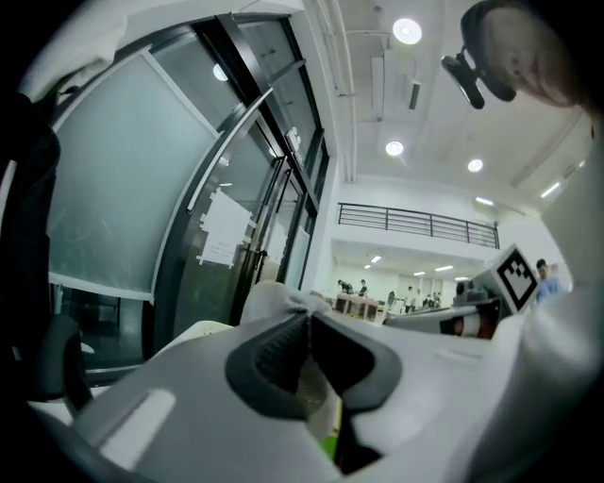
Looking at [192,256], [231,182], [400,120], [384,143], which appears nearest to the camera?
[192,256]

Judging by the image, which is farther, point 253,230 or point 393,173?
point 393,173

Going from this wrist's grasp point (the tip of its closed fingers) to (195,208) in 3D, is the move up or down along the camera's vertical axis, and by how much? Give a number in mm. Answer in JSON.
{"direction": "up", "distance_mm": 260}

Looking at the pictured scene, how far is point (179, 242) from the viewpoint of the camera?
704 millimetres

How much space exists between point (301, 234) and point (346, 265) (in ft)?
11.538

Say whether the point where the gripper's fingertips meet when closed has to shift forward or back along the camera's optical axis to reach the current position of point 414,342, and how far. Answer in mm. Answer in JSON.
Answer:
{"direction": "back", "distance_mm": 64}

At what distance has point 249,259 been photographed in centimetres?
142.9

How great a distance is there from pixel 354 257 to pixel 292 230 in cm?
377.5

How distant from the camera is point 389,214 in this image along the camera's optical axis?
420.9 cm

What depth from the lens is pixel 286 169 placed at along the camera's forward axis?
72.52 inches

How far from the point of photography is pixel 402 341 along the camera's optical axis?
0.163 feet

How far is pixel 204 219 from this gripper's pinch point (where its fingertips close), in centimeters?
110.7

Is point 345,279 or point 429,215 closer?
point 429,215

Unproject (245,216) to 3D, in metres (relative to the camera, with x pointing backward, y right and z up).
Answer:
(-1.326, -0.595, 0.223)

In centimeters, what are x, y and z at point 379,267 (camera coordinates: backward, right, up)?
(-527.4, 292.9, -113.2)

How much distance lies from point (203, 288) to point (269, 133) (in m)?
1.702

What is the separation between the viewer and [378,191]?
15.257 feet

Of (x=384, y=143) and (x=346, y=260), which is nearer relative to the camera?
(x=384, y=143)

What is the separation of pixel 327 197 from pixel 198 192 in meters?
3.149

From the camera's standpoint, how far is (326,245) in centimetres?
360.5

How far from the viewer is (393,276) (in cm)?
501.9

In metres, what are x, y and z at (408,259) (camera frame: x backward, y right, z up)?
(-4.531, 3.704, -0.757)

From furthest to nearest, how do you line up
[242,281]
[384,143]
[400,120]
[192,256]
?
[384,143], [400,120], [242,281], [192,256]

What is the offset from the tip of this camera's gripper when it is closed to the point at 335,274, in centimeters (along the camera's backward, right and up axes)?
(-548.4, 116.4, -139.7)

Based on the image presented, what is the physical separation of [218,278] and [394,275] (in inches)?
230.79

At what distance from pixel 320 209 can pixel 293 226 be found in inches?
52.63

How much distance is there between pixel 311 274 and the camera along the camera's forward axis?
3035mm
